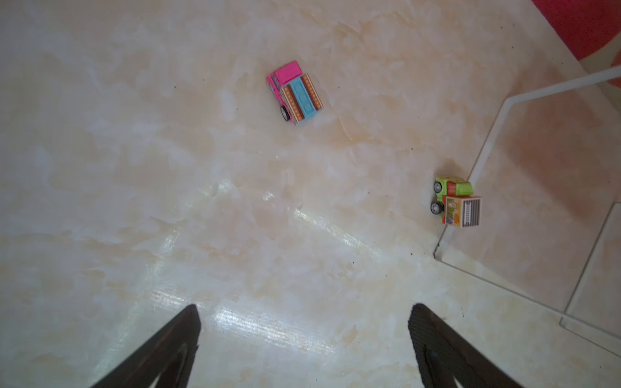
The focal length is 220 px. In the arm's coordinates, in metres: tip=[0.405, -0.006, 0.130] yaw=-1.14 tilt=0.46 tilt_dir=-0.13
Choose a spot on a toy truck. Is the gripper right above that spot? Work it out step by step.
Toy truck: at (456, 201)
Where the gripper would land: (271, 236)
Offset right in the image ~ 0.186 m
Offset up in the image ~ 0.029 m
Image right, in the arm's axes = (cos(yaw), sin(yaw)) = (cos(-1.14), sin(-1.14)) = (0.418, -0.909)
Image up, in the arm's axes = (-sin(yaw), cos(yaw)) = (0.909, 0.418)
Move = offset right * image right + offset up * image up = 0.186 * (0.418, -0.909) + 0.029 * (0.909, 0.418) = (0.104, -0.157) m
Goal = tip + move = (0.405, -0.006) + (0.104, -0.157) = (0.509, -0.163) m
Distance to move = sqrt(0.104**2 + (-0.157)**2) = 0.188 m
Lined up (within 0.02 m)? 0.188 >= 0.02, so no
